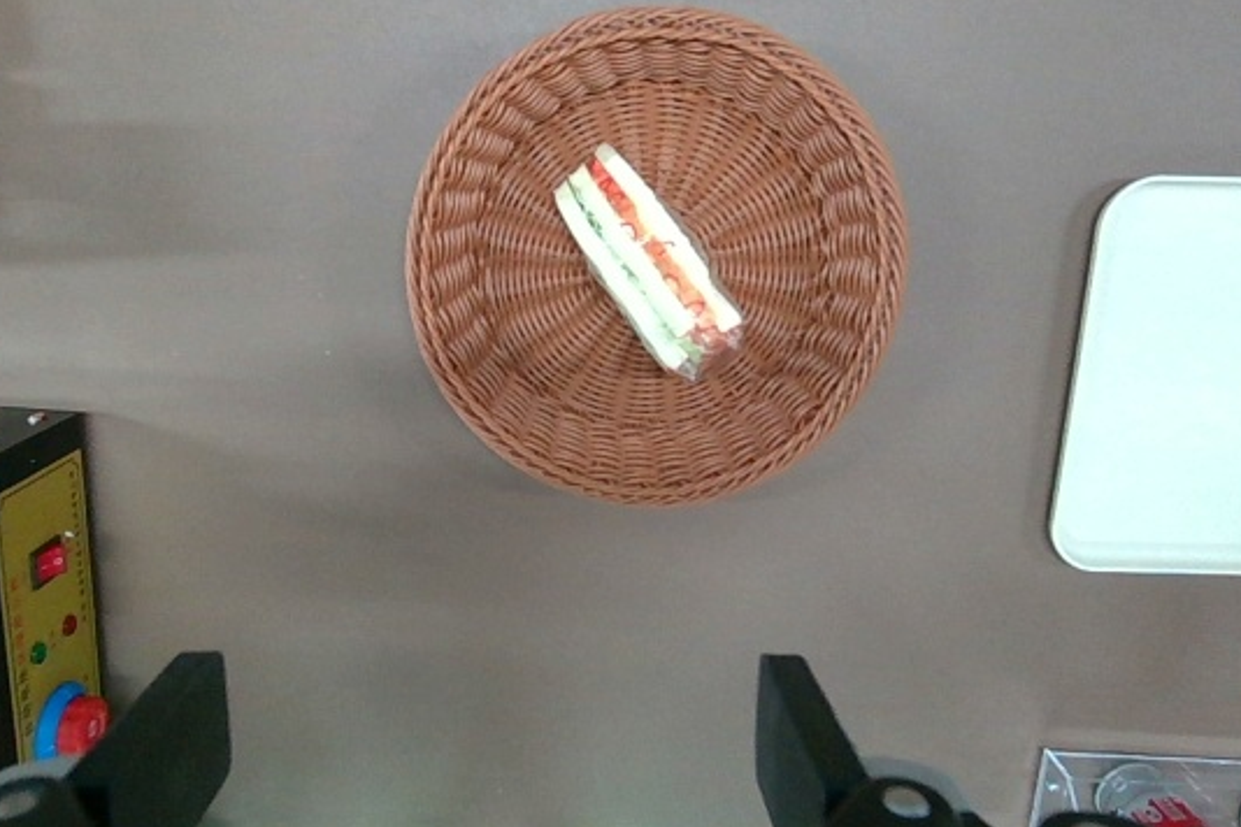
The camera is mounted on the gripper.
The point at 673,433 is 0.020 m above the table.
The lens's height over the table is 0.588 m.
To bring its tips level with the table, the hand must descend 0.442 m.
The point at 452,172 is 0.049 m above the table.
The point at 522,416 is 0.032 m above the table.
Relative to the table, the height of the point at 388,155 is 0.000 m.
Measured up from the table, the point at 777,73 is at 0.051 m.
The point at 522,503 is 0.000 m above the table.
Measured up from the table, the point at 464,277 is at 0.023 m.
